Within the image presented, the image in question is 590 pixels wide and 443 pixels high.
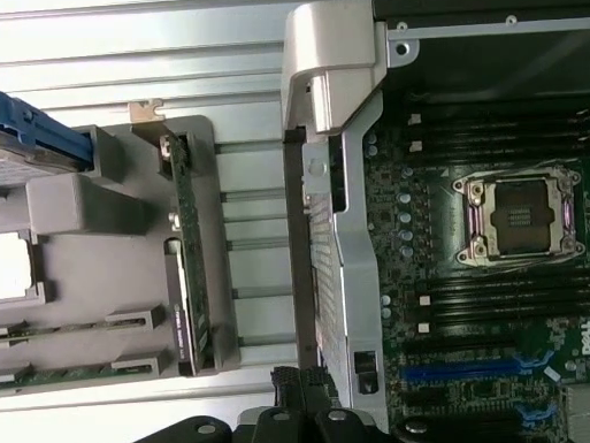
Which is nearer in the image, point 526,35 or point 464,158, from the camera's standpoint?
point 526,35

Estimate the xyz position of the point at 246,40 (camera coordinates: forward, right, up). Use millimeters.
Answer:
(377, -40, 148)

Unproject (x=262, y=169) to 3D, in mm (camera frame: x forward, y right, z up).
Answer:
(373, -27, 42)

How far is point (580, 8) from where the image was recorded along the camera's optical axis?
0.214 meters

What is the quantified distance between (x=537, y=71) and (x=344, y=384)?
24.0 centimetres

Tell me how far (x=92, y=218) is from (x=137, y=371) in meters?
0.151

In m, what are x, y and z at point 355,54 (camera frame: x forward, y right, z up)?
(0.207, 0.027, 0.074)

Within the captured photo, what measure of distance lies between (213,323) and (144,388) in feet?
0.269

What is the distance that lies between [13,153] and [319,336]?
230mm

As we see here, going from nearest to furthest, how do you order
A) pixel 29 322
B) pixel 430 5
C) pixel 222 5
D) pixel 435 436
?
pixel 435 436 → pixel 430 5 → pixel 29 322 → pixel 222 5

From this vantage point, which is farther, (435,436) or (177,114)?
(177,114)

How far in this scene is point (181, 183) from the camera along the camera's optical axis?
0.298 metres

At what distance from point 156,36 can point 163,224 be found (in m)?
0.155

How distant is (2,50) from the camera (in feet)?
1.209

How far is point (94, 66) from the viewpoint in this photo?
1.217ft

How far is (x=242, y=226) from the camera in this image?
37.1 centimetres

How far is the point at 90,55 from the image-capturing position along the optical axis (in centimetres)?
37.1

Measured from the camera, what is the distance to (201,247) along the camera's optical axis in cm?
34.3

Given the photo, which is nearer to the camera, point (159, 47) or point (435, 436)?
point (435, 436)

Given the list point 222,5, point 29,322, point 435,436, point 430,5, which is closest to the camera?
point 435,436

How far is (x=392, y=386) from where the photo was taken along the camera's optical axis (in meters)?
0.352

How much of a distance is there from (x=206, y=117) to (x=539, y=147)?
264 mm

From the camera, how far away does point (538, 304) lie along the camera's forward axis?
1.174 ft
